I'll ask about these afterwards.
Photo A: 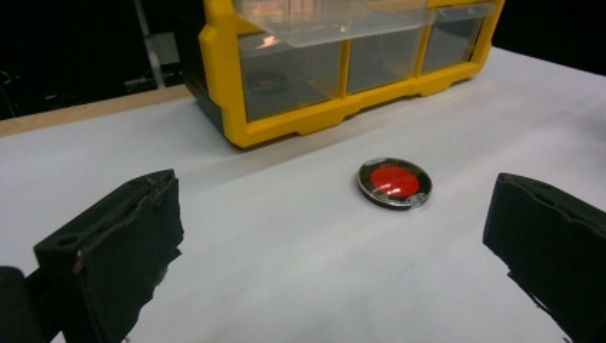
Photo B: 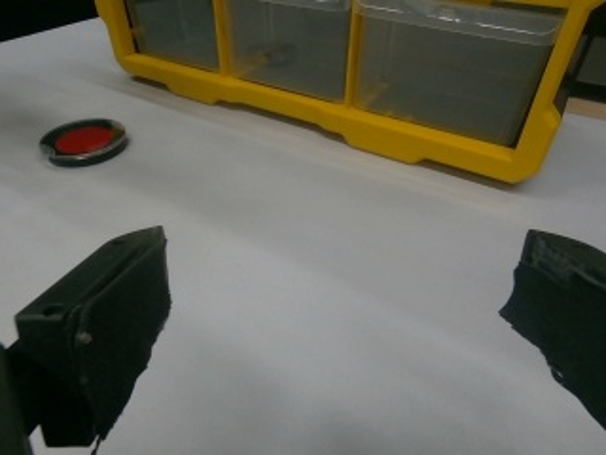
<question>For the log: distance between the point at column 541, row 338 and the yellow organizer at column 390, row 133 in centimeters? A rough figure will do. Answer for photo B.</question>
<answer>~22 centimeters</answer>
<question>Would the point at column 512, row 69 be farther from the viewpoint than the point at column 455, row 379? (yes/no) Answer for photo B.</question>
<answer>Yes</answer>
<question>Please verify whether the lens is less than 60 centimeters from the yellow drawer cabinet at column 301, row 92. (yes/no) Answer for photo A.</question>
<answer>Yes</answer>
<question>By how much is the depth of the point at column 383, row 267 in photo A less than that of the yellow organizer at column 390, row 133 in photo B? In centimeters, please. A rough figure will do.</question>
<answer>8 centimeters</answer>
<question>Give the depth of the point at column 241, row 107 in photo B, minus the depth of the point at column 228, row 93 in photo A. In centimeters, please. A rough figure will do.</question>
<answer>11 centimeters</answer>
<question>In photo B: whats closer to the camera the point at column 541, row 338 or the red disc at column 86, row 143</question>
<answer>The point at column 541, row 338</answer>
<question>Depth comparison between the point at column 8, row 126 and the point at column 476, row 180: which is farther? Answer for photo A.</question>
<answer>The point at column 8, row 126</answer>
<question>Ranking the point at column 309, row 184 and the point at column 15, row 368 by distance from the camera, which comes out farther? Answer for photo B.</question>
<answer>The point at column 309, row 184</answer>
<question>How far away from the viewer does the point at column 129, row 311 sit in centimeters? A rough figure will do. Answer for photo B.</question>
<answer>~8 centimeters</answer>
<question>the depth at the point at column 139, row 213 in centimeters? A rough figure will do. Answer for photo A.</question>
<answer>~7 centimeters</answer>
